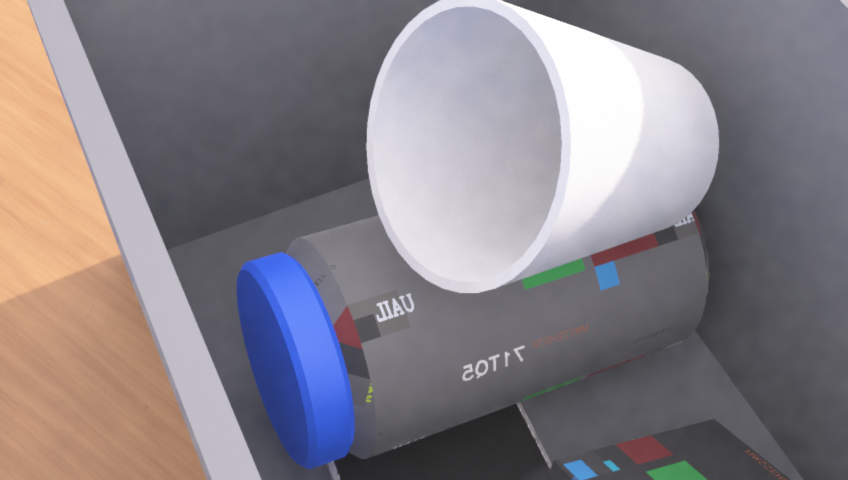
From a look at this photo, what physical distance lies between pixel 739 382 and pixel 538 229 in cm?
12.3

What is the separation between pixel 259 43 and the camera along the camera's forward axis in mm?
365

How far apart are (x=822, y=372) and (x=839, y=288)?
0.121ft

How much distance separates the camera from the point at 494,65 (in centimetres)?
31.3

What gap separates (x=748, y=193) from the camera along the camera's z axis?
0.34 m

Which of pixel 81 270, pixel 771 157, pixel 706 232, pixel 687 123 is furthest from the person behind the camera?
pixel 81 270

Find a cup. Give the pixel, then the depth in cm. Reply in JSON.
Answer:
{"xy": [502, 144], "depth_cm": 33.1}

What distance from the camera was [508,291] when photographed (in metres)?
0.33

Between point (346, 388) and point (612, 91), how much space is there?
0.381 ft

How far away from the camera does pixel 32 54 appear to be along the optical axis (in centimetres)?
49.5

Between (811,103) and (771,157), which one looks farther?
(771,157)

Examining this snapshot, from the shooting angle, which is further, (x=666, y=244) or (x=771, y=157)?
(x=666, y=244)

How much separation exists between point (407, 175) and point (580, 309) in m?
0.07

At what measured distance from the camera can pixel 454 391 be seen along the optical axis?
324mm

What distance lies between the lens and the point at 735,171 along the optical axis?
0.35m

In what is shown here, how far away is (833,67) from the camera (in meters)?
0.29

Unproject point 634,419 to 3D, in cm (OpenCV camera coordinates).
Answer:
(7.8, 6.6, 38.8)

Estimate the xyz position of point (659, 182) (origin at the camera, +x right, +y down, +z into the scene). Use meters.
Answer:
(0.064, -0.016, 0.287)
